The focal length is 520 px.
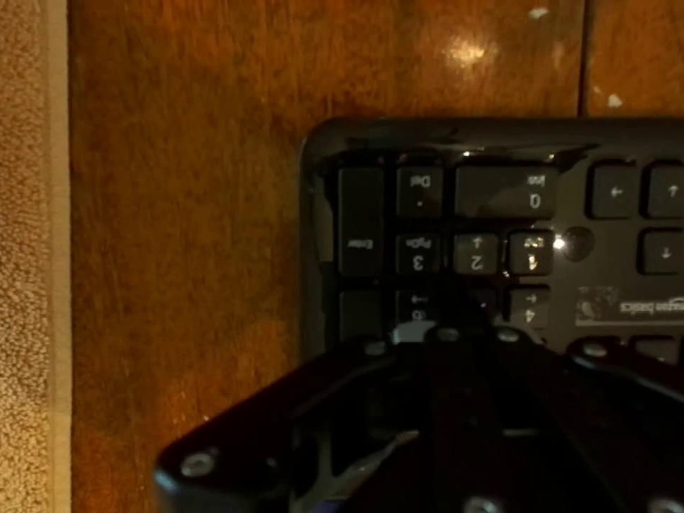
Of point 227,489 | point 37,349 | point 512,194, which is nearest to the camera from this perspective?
point 227,489

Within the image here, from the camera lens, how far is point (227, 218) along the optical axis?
0.607 feet

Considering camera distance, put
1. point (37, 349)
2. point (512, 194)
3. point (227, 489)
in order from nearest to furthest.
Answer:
point (227, 489) < point (512, 194) < point (37, 349)

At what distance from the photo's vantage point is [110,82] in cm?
17.3

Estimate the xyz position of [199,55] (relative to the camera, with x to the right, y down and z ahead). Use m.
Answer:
(-0.047, -0.065, 0.172)

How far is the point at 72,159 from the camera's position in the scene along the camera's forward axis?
179 mm

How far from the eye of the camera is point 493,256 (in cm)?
17.1

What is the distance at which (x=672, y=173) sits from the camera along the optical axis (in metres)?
0.168

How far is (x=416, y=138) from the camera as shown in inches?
6.61

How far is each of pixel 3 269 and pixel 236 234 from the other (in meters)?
0.080

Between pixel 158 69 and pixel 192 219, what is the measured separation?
5.0 centimetres

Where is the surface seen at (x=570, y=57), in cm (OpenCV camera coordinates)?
(7.6, -6.7, 17.4)

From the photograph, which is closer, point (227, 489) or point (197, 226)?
point (227, 489)

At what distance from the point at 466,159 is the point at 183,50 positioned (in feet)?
0.323

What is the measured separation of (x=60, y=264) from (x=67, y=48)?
72mm

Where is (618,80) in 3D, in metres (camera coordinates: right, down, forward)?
(0.094, -0.060, 0.176)

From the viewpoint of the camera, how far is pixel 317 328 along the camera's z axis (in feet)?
0.587

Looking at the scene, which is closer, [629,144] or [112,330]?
[629,144]

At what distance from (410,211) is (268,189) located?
0.166 feet

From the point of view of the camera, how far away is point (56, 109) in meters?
0.173

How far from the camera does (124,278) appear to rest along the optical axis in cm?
18.9

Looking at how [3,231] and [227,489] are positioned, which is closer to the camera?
[227,489]
